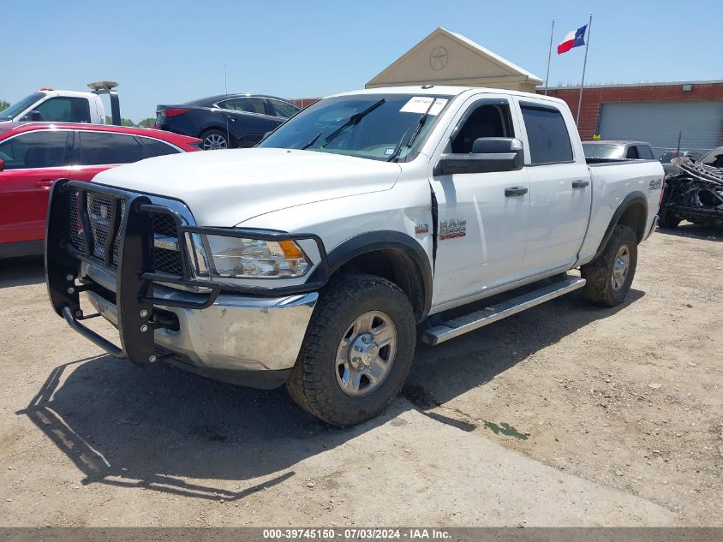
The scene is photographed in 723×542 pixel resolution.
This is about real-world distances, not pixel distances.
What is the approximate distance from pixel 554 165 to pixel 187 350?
332 cm

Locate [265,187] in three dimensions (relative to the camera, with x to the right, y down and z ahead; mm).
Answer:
(-492, -432, 3000)

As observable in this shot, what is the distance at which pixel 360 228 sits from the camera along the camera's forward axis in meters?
3.17

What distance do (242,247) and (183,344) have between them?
1.88ft

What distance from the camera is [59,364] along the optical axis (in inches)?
165

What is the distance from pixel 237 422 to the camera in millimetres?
3464

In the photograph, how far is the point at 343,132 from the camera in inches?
162

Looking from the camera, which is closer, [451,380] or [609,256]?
[451,380]

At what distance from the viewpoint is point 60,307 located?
351cm

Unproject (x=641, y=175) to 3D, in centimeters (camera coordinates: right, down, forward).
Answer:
(285, -97, 593)

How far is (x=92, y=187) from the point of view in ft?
10.4

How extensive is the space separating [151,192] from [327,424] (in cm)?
162

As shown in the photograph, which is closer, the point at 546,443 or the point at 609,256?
the point at 546,443

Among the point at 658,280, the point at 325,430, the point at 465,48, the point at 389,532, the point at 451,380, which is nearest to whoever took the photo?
the point at 389,532

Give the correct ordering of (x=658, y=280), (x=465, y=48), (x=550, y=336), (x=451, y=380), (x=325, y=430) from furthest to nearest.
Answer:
(x=465, y=48), (x=658, y=280), (x=550, y=336), (x=451, y=380), (x=325, y=430)

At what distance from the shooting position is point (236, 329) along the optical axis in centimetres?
279

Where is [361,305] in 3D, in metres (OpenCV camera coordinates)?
(0.00, 0.19, 3.18)

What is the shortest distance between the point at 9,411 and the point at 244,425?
143 centimetres

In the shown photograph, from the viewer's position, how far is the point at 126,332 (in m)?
2.79

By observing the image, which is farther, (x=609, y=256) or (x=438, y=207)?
(x=609, y=256)

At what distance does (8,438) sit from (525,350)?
3726mm

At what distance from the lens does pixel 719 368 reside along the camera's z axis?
457 cm

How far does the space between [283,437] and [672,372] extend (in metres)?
3.06
